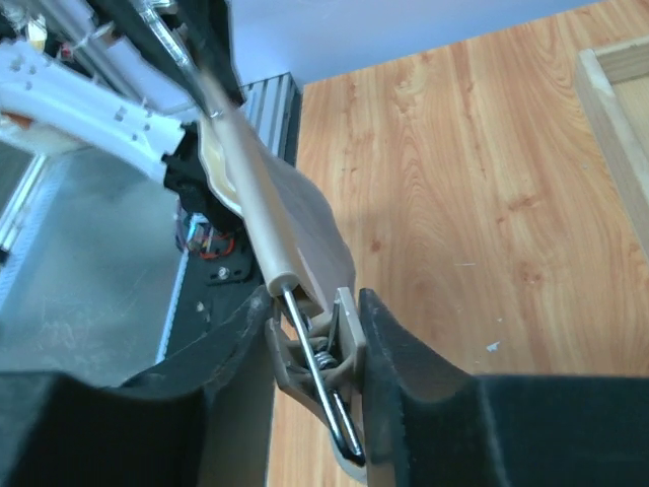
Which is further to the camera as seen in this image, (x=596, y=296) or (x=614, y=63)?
(x=614, y=63)

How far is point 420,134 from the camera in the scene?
58.3cm

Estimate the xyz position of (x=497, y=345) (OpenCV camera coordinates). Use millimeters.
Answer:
(164, 96, 407)

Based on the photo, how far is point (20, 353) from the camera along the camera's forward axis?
0.630 meters

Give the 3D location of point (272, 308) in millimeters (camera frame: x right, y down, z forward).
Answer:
(-15, 18, 124)

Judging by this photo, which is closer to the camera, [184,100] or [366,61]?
[366,61]

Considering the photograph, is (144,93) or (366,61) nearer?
(366,61)

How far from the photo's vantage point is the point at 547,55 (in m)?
0.576

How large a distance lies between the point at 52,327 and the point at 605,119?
0.754 m

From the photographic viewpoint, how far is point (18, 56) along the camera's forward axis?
1.490 ft

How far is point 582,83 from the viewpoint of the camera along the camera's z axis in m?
0.491

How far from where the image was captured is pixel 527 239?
44.9cm

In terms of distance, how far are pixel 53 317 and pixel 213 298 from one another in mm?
277

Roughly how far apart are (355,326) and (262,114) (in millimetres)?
669

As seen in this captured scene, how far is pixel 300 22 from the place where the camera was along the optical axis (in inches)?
26.94

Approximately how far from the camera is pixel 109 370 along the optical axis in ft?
1.824

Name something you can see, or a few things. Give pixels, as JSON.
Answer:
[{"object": "hanger clip", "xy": [322, 350]}]

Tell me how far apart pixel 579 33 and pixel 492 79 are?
13.1 centimetres
